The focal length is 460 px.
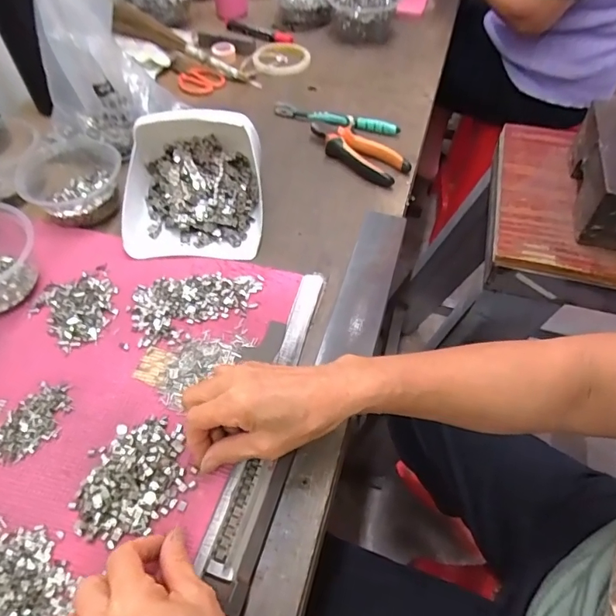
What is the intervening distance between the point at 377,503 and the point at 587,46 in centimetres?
106.2

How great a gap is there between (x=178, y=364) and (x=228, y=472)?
0.111 metres

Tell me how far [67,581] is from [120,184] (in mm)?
411

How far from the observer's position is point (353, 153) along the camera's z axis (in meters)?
0.607

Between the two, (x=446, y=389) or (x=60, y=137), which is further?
(x=60, y=137)

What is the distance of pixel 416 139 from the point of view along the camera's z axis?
2.152 ft

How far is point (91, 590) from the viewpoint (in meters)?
0.279

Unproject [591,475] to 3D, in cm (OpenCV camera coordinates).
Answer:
(31.9, 18.9, 52.2)

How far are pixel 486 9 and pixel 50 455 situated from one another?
1.190m

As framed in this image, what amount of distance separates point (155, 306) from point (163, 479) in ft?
0.567

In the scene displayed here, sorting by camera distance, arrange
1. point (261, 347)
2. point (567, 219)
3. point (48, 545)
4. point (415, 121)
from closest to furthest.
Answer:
point (48, 545), point (261, 347), point (567, 219), point (415, 121)

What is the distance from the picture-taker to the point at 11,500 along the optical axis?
35.3cm

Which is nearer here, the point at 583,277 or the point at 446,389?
the point at 446,389

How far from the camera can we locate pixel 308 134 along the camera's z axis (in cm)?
64.8

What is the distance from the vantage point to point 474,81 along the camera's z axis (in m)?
1.146

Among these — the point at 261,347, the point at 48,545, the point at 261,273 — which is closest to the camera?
the point at 48,545

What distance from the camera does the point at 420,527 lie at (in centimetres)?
99.7

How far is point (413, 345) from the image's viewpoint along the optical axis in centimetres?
126.5

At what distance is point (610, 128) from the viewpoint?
0.587m

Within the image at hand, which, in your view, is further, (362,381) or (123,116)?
(123,116)

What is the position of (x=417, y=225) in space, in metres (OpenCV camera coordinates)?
(0.379, -0.285, 1.602)

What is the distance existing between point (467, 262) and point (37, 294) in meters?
0.772

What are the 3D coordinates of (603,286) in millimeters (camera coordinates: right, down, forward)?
(354, -26, 557)
